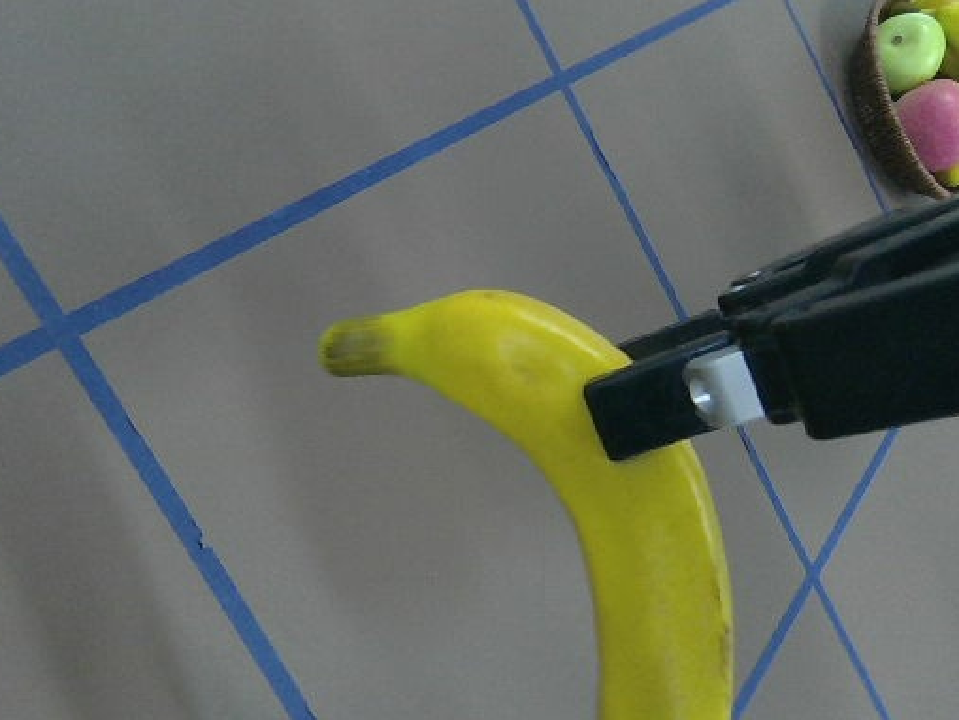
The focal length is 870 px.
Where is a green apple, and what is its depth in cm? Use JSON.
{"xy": [910, 38], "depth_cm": 83.7}
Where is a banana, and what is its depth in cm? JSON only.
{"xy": [511, 359], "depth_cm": 23.2}
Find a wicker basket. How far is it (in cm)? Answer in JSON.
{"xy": [884, 136], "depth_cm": 84.4}
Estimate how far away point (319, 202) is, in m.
0.437
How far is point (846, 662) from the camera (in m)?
0.644
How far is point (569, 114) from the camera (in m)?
0.577
